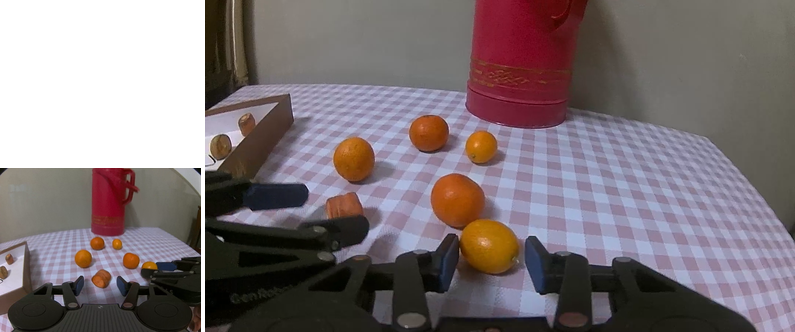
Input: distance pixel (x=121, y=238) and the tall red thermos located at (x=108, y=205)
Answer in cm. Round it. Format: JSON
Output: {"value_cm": 14}
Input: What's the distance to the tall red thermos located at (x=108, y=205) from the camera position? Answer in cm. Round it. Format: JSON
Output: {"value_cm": 31}
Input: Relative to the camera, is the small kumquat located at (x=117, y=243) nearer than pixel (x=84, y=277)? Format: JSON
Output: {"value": false}
